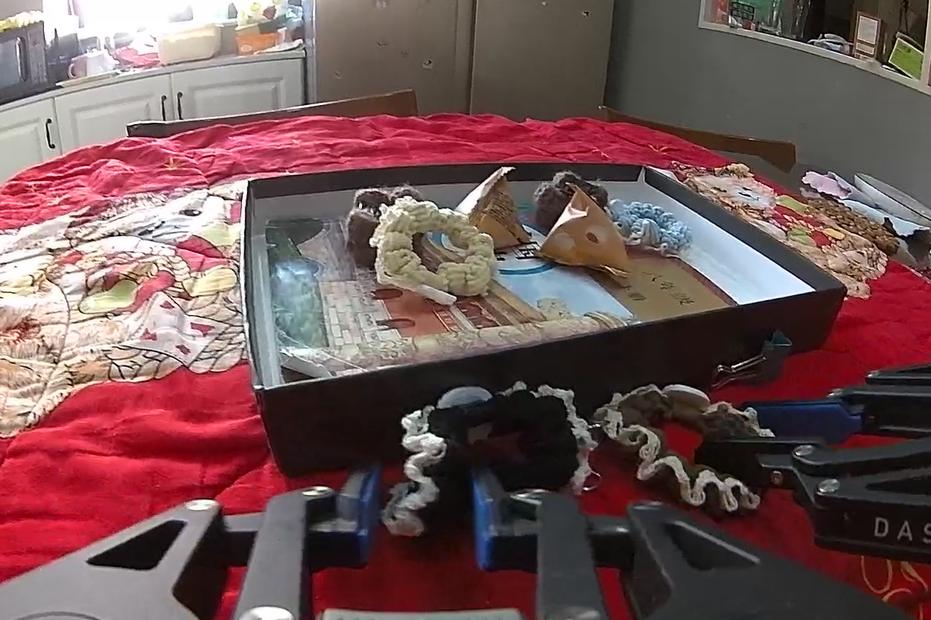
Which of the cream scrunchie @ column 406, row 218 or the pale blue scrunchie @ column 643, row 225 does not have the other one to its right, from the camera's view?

the pale blue scrunchie

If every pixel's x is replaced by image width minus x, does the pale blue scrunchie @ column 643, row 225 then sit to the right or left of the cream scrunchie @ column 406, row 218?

left

